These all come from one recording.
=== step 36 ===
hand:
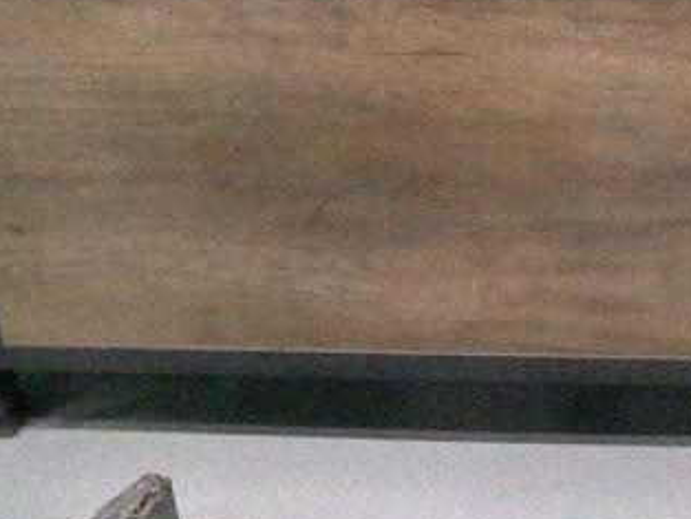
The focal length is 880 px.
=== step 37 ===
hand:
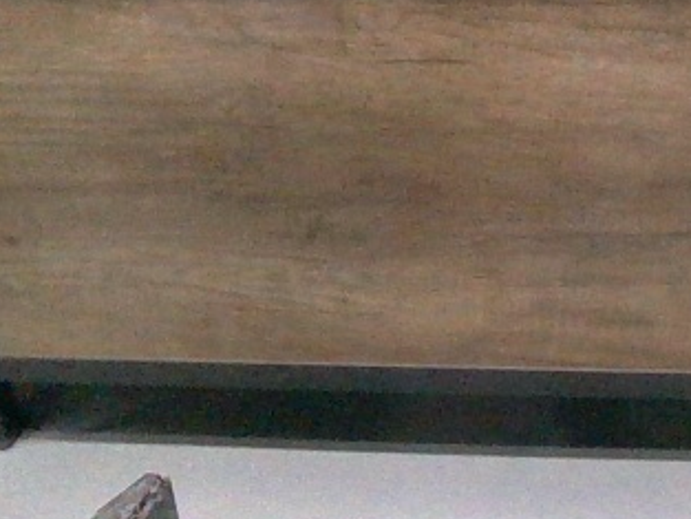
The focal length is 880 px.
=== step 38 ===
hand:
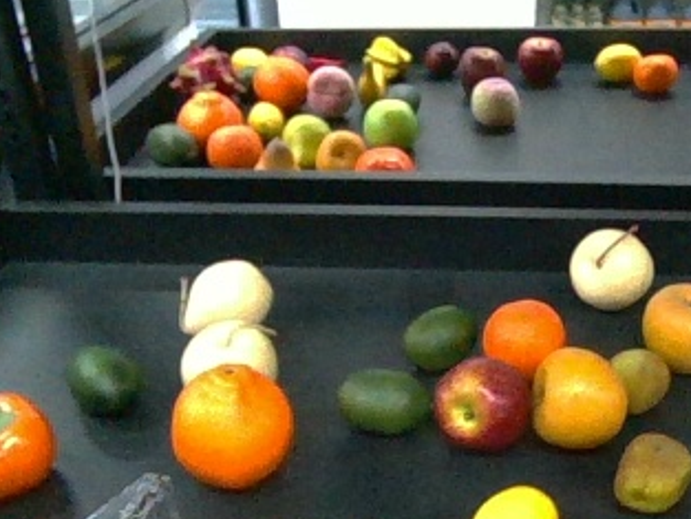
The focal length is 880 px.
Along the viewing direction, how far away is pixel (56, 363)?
About 91.4 centimetres.
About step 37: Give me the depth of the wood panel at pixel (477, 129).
About 67.9 centimetres.
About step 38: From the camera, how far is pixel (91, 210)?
About 107.7 centimetres.
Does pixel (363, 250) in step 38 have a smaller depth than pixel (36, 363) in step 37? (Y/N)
N.
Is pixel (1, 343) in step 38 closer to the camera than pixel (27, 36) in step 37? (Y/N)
N.
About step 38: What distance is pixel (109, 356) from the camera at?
About 82.7 centimetres.
